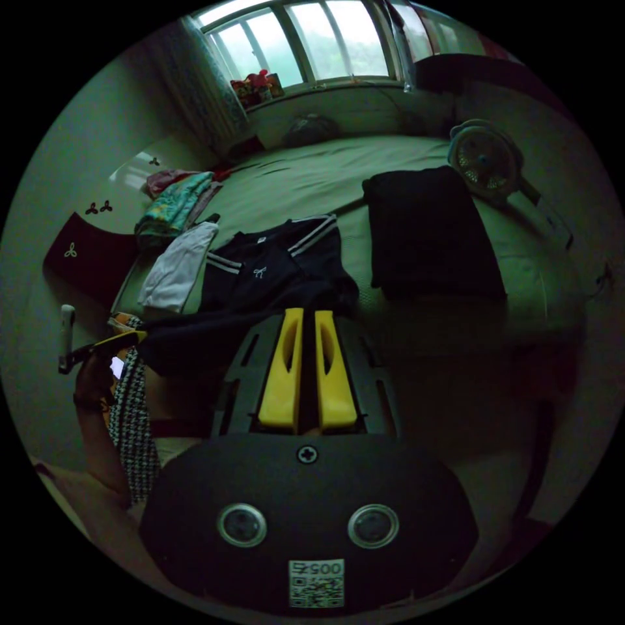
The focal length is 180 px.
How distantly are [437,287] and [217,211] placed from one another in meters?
1.04

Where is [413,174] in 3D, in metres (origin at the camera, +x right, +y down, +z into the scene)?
(0.272, -0.393, 0.364)

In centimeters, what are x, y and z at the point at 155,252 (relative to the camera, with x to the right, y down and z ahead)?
(-93.6, -38.0, 78.9)

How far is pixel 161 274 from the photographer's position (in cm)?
60.3

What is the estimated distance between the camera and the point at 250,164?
1.11 meters

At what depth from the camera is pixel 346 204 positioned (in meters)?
0.52

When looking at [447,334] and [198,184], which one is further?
[198,184]

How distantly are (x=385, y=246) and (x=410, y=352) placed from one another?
0.21 metres

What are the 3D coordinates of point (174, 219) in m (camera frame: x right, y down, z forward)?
(-0.758, -0.531, 0.733)

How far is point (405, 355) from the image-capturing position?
323mm

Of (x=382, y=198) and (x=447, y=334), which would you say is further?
(x=382, y=198)

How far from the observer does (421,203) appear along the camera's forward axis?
0.998 ft

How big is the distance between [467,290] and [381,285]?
0.543ft

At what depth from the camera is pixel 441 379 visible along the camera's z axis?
0.954ft

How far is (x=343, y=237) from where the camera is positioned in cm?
48.0

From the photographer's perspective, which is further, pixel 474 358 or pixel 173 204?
pixel 173 204

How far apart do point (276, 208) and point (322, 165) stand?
450 millimetres

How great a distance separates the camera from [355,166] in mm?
683

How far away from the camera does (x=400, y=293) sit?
0.31m

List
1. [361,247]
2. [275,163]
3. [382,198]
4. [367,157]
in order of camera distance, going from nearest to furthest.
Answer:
1. [382,198]
2. [361,247]
3. [367,157]
4. [275,163]

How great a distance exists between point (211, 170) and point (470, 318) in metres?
1.95

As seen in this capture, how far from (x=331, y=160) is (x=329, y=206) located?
1.769ft

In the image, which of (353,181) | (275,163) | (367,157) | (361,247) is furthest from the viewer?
(275,163)
